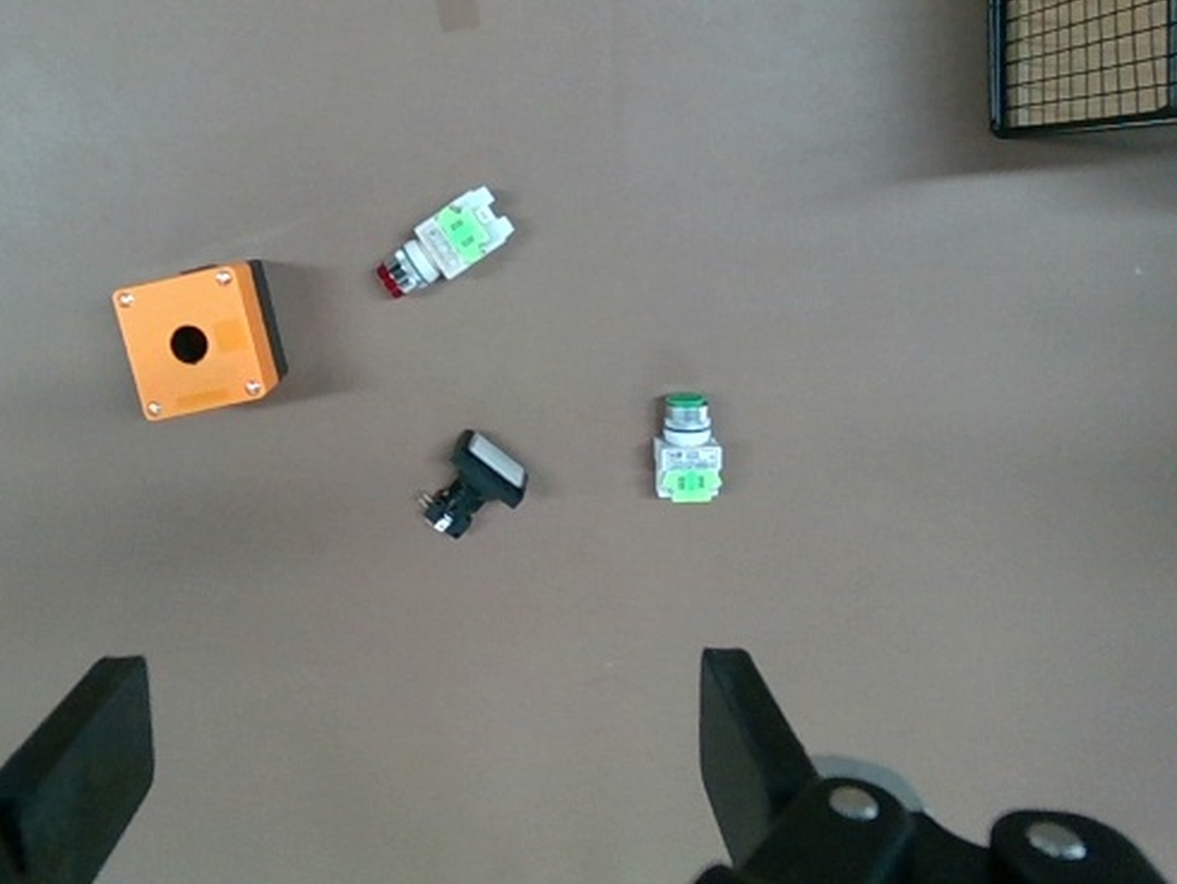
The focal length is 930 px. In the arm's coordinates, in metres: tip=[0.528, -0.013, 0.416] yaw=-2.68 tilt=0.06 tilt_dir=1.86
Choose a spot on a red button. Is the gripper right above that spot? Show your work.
Red button: pixel (440, 246)
Where the gripper would land: (481, 315)
Offset right in the picture: about -0.022 m
Offset up in the picture: about 0.046 m
Picture right, in the arm's axes = (cos(yaw), sin(yaw)) = (cos(-2.68), sin(-2.68)) = (-0.895, -0.445)
Picture up, in the arm's axes = (-sin(yaw), cos(yaw)) = (0.445, -0.895)
Move = offset right * picture right + offset up * picture up = -0.022 * (-0.895, -0.445) + 0.046 * (0.445, -0.895) = (0.040, -0.031) m
Goal = tip + move = (0.528, -0.013) + (0.040, -0.031) = (0.568, -0.044) m
Distance to move = sqrt(0.040^2 + (-0.031)^2) = 0.051 m
Lined up (within 0.02 m)? 0.051 >= 0.02, so no
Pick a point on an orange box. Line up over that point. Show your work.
Orange box: pixel (200, 344)
Where the gripper would land: (481, 315)
Offset right in the picture: about -0.161 m
Offset up in the picture: about -0.006 m
Picture right, in the arm's axes = (cos(yaw), sin(yaw)) = (cos(-2.68), sin(-2.68)) = (-0.895, -0.445)
Picture up, in the arm's axes = (-sin(yaw), cos(yaw)) = (0.445, -0.895)
Move = offset right * picture right + offset up * picture up = -0.161 * (-0.895, -0.445) + (-0.006) * (0.445, -0.895) = (0.141, 0.077) m
Goal = tip + move = (0.528, -0.013) + (0.141, 0.077) = (0.669, 0.064) m
Distance to move = sqrt(0.141^2 + 0.077^2) = 0.161 m
Lined up before moving (within 0.02 m)? 0.161 >= 0.02, so no
